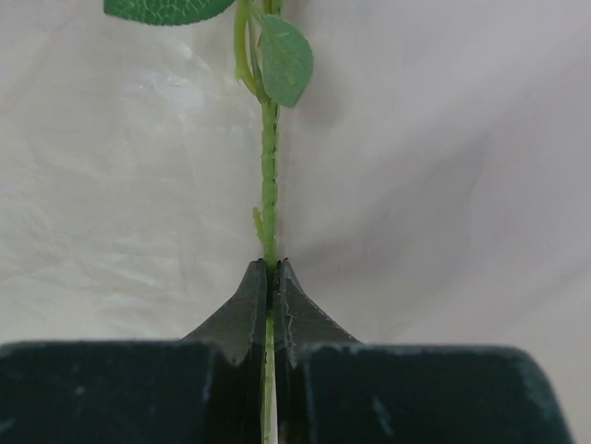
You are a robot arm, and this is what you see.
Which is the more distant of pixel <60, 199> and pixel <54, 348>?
Pixel <60, 199>
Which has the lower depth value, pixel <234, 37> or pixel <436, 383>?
Pixel <436, 383>
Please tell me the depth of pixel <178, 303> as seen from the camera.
15.2 cm
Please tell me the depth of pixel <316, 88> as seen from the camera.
14.1 cm
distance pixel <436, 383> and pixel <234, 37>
13.5 cm
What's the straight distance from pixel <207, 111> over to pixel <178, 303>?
7.3 cm
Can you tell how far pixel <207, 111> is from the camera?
14.2 cm
